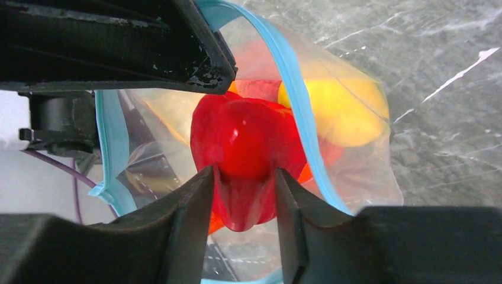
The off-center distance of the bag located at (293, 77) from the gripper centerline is 2.1 centimetres right.
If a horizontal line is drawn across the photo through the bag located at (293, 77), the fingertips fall below it.
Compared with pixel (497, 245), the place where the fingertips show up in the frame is higher.
